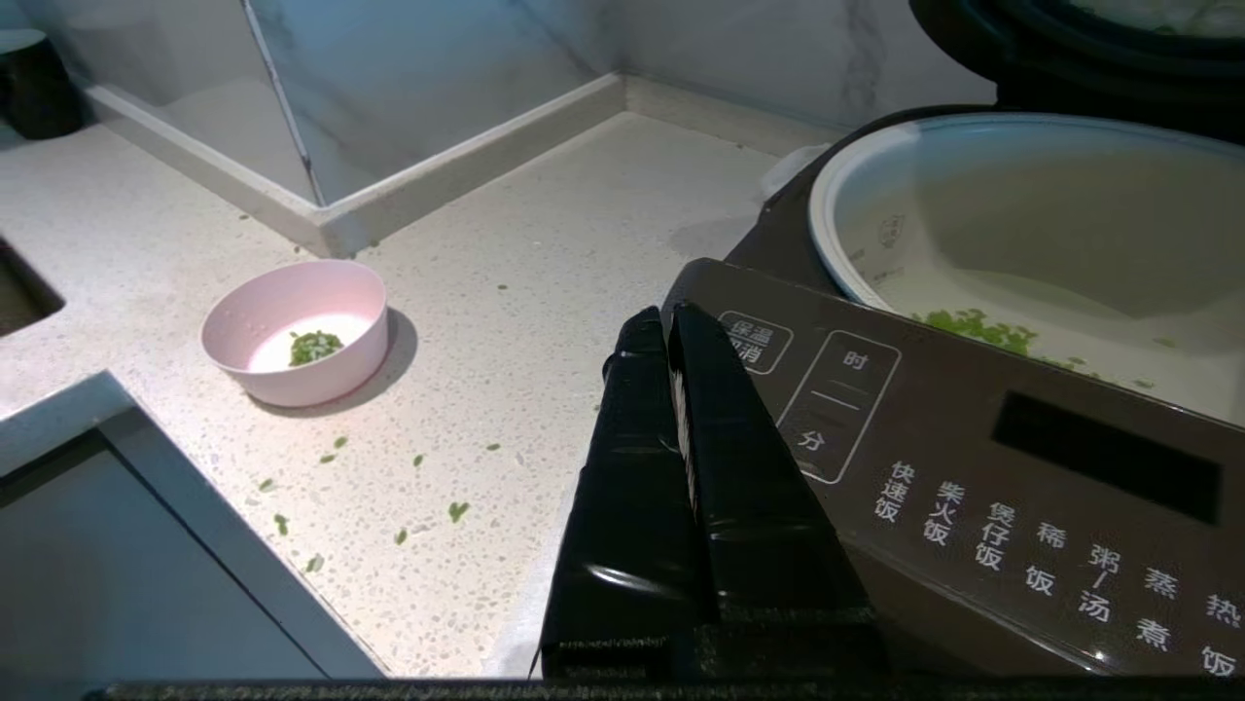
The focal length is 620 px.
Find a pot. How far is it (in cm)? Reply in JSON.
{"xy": [1022, 224], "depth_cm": 35.6}
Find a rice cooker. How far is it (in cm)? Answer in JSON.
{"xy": [974, 467], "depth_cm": 14.2}
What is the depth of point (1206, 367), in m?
0.316
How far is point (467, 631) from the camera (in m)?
0.311
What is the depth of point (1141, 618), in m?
0.116
